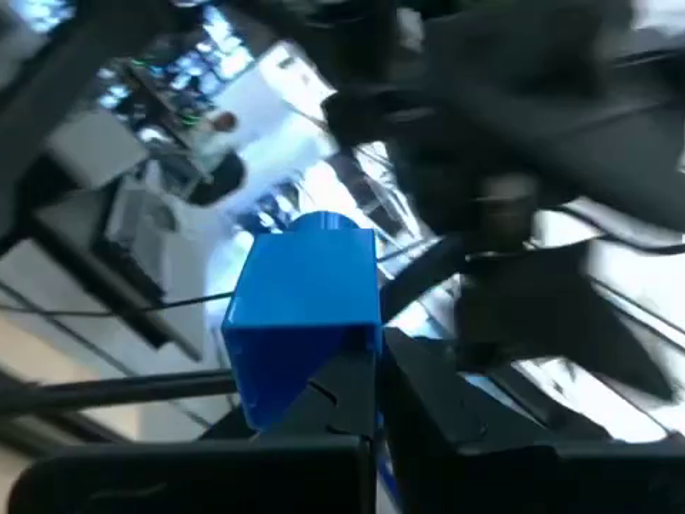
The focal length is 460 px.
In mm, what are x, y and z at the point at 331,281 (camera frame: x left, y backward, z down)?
(3, -110, 6)

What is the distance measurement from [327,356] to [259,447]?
6.6 centimetres

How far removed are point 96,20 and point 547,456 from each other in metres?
0.470

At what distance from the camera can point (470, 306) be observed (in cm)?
17.7

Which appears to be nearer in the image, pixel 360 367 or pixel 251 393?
pixel 360 367

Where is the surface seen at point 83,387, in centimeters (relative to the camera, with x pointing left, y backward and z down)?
(24.9, -43.4, 12.6)

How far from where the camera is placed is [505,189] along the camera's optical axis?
0.175m

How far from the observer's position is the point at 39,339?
558 millimetres

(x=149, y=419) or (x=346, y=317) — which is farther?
(x=149, y=419)

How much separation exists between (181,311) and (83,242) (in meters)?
0.206

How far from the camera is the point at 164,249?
3.044ft

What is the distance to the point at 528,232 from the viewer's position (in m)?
0.177

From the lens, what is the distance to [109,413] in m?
0.561

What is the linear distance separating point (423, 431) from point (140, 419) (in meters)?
0.647

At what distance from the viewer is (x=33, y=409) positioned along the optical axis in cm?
41.4

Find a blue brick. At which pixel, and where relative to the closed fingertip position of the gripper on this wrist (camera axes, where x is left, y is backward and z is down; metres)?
(306, 321), offset (0.015, 0.013, -0.007)

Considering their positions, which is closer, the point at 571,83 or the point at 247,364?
the point at 247,364

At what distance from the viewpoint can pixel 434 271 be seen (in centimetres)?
53.7
